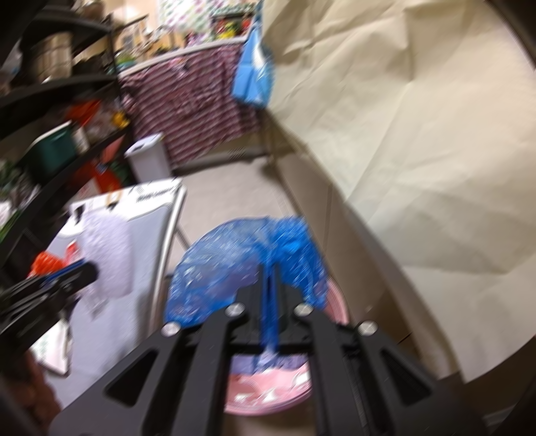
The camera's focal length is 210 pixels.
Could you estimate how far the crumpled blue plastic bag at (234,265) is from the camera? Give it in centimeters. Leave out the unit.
11.8
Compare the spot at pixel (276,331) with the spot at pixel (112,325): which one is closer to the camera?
spot at pixel (276,331)
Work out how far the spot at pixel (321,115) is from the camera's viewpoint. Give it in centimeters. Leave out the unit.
21.0
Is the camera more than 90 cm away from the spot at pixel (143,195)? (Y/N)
N.
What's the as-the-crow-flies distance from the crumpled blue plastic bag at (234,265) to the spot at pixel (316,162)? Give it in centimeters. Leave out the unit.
16.7
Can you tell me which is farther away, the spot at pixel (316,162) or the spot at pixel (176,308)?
spot at pixel (316,162)
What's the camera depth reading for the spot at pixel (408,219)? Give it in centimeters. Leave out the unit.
8.3
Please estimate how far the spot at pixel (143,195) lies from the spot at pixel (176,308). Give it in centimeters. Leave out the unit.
44.8
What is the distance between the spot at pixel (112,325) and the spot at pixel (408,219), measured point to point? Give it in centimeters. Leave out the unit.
33.4
